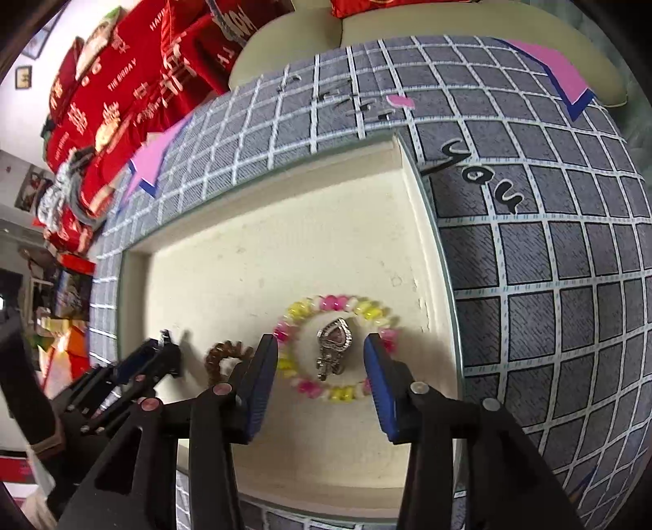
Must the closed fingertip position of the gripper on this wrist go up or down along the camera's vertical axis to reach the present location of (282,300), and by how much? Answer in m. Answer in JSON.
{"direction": "up", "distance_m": 0.023}

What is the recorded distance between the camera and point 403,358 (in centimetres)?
12.7

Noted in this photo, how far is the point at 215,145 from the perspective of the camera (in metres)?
0.233

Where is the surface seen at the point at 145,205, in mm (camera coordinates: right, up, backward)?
(-239, 101, -274)

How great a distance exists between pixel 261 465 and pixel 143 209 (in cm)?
33.3

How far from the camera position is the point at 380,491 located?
110mm

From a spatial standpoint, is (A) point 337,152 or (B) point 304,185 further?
(B) point 304,185

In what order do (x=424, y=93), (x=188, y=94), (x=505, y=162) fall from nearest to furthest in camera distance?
(x=505, y=162)
(x=424, y=93)
(x=188, y=94)

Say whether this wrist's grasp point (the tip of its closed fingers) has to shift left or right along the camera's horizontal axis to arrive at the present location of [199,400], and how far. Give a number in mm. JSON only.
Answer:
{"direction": "left", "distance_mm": 41}

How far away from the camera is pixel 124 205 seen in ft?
1.032

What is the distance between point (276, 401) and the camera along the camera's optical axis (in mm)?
149

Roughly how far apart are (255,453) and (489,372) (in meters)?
0.165

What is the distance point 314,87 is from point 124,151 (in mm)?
1080

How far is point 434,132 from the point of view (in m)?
0.144

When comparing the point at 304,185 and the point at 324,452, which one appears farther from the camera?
the point at 304,185

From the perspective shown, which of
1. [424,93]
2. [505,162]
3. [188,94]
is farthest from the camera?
[188,94]

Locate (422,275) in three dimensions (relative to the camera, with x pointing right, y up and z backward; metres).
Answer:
(0.057, 0.002, -0.132)

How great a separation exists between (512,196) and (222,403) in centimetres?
18.6

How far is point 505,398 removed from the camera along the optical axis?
0.332 feet

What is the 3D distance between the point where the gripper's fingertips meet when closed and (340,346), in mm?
12

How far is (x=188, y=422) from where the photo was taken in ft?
0.213

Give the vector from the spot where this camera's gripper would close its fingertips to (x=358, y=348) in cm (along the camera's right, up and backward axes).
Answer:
(2.1, -0.2, -0.7)

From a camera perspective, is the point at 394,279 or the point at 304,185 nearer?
the point at 394,279

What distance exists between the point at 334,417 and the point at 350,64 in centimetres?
30.8

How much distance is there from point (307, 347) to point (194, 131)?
31.4 centimetres

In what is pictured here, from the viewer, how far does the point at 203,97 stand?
1.850ft

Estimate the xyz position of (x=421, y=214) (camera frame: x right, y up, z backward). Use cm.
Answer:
(5.4, 3.4, -12.1)
